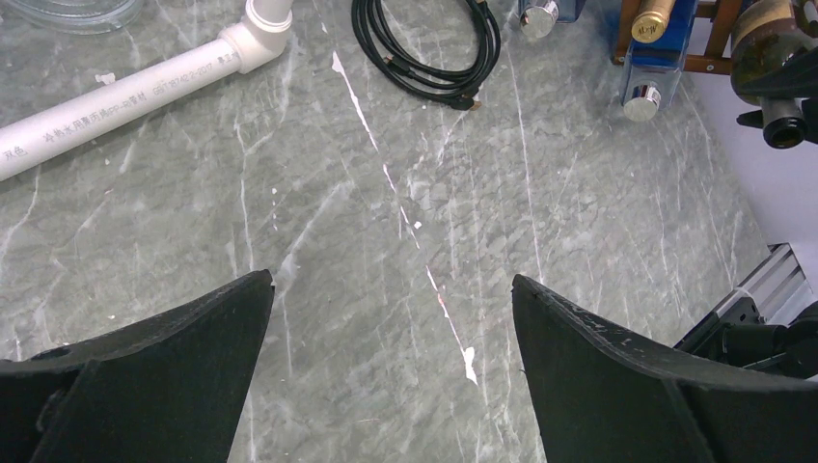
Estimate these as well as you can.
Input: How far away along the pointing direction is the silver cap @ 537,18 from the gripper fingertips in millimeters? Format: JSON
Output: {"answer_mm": 342}
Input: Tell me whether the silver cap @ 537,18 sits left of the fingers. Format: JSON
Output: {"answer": false}
